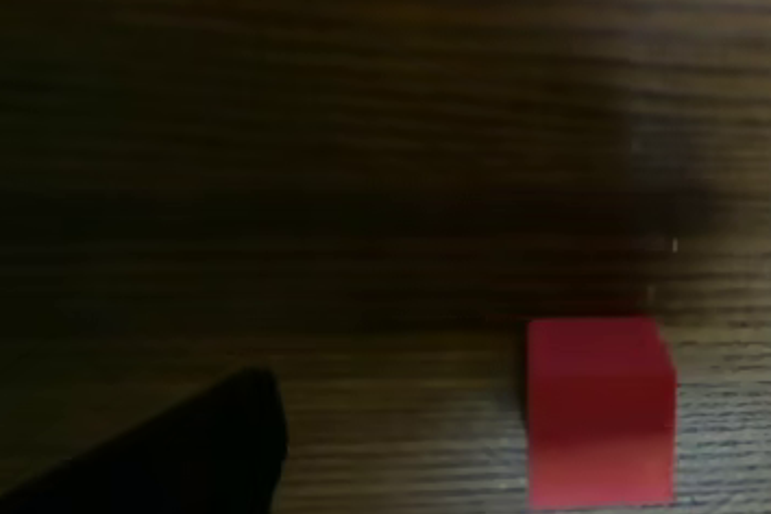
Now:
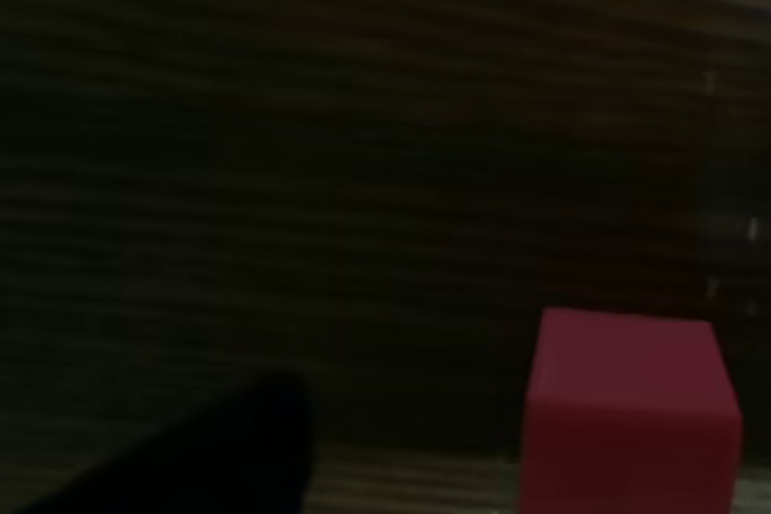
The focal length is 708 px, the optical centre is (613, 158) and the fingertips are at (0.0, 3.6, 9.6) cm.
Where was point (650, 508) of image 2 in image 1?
[620, 440]
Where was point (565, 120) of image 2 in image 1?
[534, 180]
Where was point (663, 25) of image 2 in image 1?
[598, 108]
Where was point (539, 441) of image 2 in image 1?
[539, 402]
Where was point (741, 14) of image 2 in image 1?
[651, 96]
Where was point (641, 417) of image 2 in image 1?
[609, 376]
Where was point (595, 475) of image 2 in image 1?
[580, 423]
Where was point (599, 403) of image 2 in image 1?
[579, 371]
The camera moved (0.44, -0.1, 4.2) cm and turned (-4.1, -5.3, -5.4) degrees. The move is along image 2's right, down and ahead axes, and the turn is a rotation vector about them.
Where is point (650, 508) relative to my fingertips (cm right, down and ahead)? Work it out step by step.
In image 1: (620, 440)
Lens distortion: small
Without the rotation = (620, 440) rotated by (4.1, 5.3, 5.4) degrees = (661, 386)
Disparity in y = 386 - 508 = -122 px
Pixels from centre = 386 - 158 = 228 px
Depth = (focal length * move down - pixels from centre * move ahead) / disparity = (708 * (-0.1) - 228 * 4.2) / (-122) = (-70.8 - 957.6) / (-122) = -1028.4 / (-122) = 8.4 cm
Right of the camera = (x - centre x) * depth / focal length = (650 - 613) * 8.4 / 708 = 0.4 cm
Down from the camera = (y - centre y) * depth / focal length = (508 - 158) * 8.4 / 708 = 4.2 cm
From the fingertips = (right, down, depth) - fingertips = (0.4, 4.2, 8.4) - (0.0, 3.6, 9.6) = (0.4, 0.6, -1.2) cm
Between the fingers? yes
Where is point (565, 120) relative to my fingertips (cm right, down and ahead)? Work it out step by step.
In image 1: (534, 180)
Lens distortion: small
Without the rotation = (534, 180) rotated by (4.1, 5.3, 5.4) degrees = (600, 125)
Disparity in x = 600 - 565 = 35 px
Pixels from centre = 600 - 613 = -13 px
Depth = (focal length * move right - pixels from centre * move ahead) / disparity = (708 * 0.44 - (-13) * 4.2) / 35 = (311.52 - (-54.6)) / 35 = 366.12 / 35 = 10.5 cm
Right of the camera = (x - centre x) * depth / focal length = (565 - 613) * 10.5 / 708 = -0.7 cm
Down from the camera = (y - centre y) * depth / focal length = (120 - 158) * 10.5 / 708 = -0.6 cm
From the fingertips = (right, down, depth) - fingertips = (-0.7, -0.6, 10.5) - (0.0, 3.6, 9.6) = (-0.7, -4.2, 0.9) cm
Between the fingers? no
